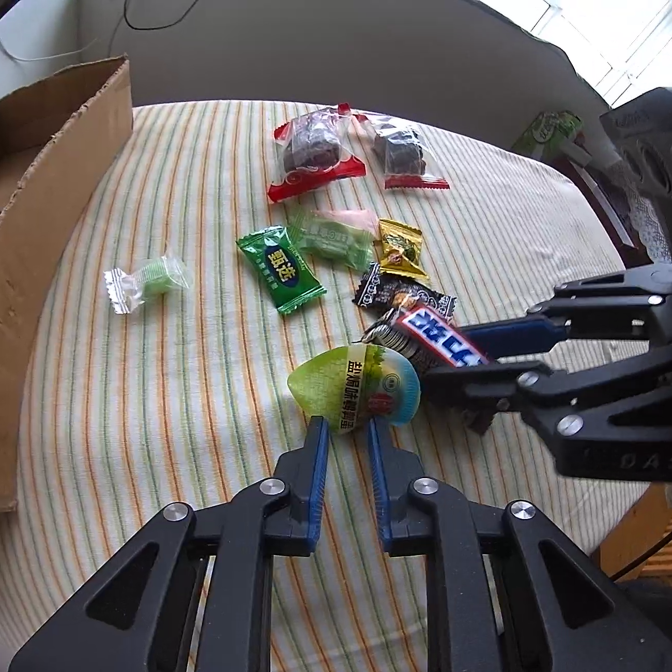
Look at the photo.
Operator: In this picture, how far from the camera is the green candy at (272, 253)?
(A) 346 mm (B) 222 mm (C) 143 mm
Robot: (C) 143 mm
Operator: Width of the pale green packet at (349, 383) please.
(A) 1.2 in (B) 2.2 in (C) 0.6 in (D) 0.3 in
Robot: (A) 1.2 in
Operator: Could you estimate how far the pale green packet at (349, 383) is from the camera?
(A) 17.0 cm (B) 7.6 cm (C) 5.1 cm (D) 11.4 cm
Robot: (D) 11.4 cm
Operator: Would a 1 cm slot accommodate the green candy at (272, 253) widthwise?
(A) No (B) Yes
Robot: (A) No
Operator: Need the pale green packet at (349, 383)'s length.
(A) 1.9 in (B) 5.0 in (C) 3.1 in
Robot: (A) 1.9 in
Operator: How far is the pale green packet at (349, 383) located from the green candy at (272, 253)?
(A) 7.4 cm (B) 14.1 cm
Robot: (A) 7.4 cm
